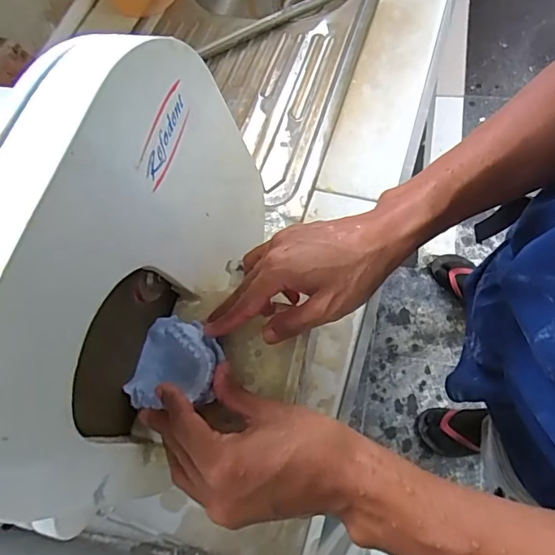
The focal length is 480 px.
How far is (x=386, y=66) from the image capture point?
0.654 m

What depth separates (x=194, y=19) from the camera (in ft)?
2.642

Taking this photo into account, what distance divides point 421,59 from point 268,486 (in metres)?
0.588

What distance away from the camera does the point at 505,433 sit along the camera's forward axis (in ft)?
1.547

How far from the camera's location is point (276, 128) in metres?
0.671

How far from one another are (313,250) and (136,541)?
0.373m

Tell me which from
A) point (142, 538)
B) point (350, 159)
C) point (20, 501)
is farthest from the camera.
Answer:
point (350, 159)

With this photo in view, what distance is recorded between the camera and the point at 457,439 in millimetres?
1230

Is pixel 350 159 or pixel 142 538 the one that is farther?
pixel 350 159

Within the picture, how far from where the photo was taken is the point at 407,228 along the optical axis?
0.335 m

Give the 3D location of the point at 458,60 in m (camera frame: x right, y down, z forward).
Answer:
(0.649, -0.769, 1.541)

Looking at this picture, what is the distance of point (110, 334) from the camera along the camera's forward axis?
1.222 feet

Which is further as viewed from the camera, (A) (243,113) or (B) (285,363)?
(A) (243,113)

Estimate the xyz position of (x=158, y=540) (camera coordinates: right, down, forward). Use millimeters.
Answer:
(-107, 247, 543)

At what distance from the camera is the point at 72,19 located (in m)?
0.810

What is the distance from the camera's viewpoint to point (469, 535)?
298mm

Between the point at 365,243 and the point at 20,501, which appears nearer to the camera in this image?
the point at 20,501

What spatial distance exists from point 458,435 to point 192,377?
101.9 centimetres

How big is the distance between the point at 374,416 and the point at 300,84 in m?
0.921

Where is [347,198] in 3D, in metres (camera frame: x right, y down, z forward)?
(0.093, -0.104, 0.602)

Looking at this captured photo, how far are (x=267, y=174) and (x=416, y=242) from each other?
0.350 m

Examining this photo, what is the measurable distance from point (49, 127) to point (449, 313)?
4.090 feet

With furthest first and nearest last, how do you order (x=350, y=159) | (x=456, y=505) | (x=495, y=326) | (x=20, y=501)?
(x=350, y=159), (x=495, y=326), (x=456, y=505), (x=20, y=501)
